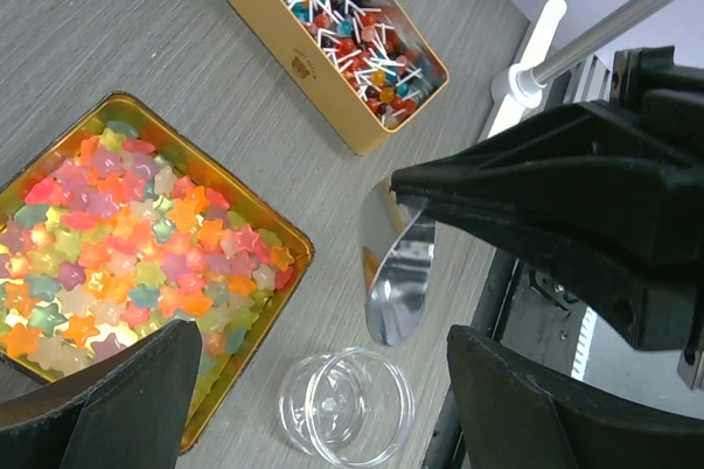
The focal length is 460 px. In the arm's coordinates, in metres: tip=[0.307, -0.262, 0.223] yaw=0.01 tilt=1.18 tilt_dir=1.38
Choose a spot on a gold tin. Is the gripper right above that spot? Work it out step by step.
Gold tin: at (122, 107)
Where the gripper would land: (198, 365)
Offset right in the picture: about -0.069 m
Offset up in the picture: about 0.163 m
Picture right, in the arm's axes = (cos(yaw), sin(yaw)) = (cos(0.01), sin(0.01)) = (1.000, 0.010)
Picture up, in the arm's axes = (-sin(yaw), cos(yaw)) = (-0.010, 1.000)
Move = offset right * picture right + offset up * picture up = -0.069 * (1.000, 0.010) + 0.163 * (-0.010, 1.000) = (-0.071, 0.162) m
New position = tip + move = (0.307, -0.262) + (-0.071, 0.162) = (0.236, -0.100) m
Length of the move = sqrt((-0.071)^2 + 0.162^2) = 0.177 m
Lined up (within 0.02 m)? 0.177 >= 0.02, so no
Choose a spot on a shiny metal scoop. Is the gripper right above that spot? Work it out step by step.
Shiny metal scoop: at (396, 236)
Where the gripper would land: (198, 365)
Offset right in the picture: about 0.037 m
Offset up in the picture: about 0.041 m
Picture right, in the arm's axes = (cos(yaw), sin(yaw)) = (cos(0.01), sin(0.01)) = (1.000, 0.010)
Picture up, in the arm's axes = (-sin(yaw), cos(yaw)) = (-0.010, 1.000)
Move = offset right * picture right + offset up * picture up = 0.037 * (1.000, 0.010) + 0.041 * (-0.010, 1.000) = (0.037, 0.041) m
New position = tip + move = (0.307, -0.262) + (0.037, 0.041) = (0.344, -0.221) m
Length of the move = sqrt(0.037^2 + 0.041^2) = 0.055 m
Lined up (within 0.02 m)? 0.055 >= 0.02, so no
